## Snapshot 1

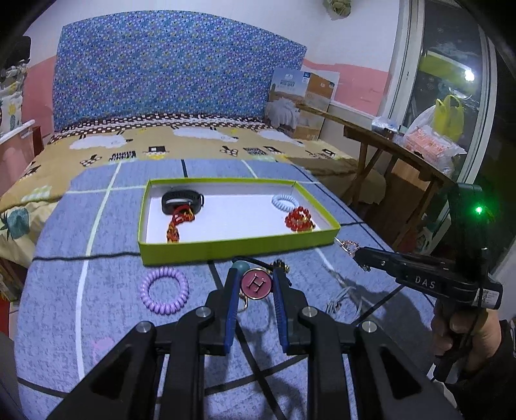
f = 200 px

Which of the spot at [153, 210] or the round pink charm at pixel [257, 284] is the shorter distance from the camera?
the round pink charm at pixel [257, 284]
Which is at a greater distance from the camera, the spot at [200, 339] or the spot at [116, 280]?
the spot at [116, 280]
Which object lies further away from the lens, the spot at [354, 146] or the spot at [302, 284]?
the spot at [354, 146]
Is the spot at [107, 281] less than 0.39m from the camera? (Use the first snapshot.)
yep
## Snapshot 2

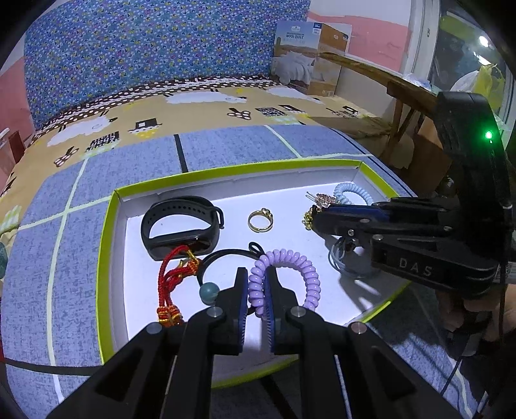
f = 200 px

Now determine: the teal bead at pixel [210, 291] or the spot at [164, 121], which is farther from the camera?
the spot at [164, 121]
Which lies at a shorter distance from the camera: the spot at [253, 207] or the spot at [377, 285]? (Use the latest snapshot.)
the spot at [377, 285]
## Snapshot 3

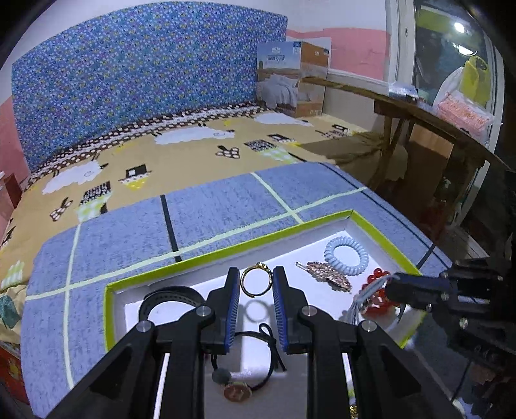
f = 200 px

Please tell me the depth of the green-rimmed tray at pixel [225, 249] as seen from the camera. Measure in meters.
approximately 0.174m
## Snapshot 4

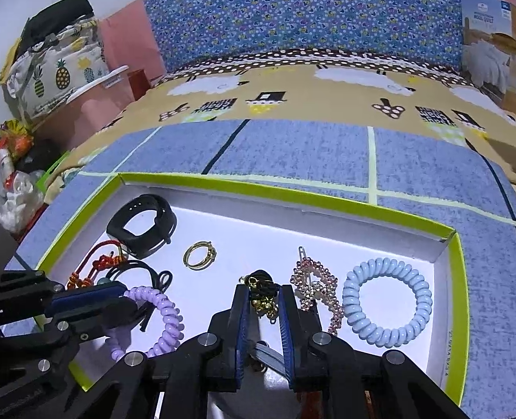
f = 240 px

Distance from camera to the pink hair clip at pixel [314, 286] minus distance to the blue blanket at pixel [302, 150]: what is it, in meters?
approximately -0.103m
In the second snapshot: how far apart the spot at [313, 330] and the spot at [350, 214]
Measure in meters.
approximately 0.103m
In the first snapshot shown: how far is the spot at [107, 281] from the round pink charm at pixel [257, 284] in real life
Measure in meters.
approximately 0.167m
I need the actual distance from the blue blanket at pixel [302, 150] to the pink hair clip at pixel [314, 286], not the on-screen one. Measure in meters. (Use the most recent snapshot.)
approximately 0.146m
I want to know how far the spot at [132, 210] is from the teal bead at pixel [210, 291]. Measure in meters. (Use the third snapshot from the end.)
approximately 0.101m
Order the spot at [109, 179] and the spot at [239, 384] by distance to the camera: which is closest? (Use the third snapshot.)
the spot at [239, 384]
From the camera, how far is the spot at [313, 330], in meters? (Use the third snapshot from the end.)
approximately 0.066m
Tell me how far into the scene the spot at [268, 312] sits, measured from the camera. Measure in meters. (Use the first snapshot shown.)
approximately 0.188m
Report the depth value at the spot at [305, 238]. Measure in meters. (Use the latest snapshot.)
approximately 0.155m
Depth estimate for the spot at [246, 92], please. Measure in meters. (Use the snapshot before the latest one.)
approximately 1.221m
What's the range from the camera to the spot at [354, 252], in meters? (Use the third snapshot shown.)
approximately 0.213m
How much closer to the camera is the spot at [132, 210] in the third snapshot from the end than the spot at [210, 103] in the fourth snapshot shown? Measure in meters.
0.459m
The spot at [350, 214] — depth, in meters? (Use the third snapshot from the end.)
approximately 0.141m
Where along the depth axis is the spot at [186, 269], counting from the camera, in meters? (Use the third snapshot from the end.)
approximately 0.127m
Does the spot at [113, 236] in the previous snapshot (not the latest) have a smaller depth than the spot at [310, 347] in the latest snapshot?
nope
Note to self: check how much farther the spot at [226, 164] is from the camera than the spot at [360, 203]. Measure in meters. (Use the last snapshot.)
approximately 0.108m
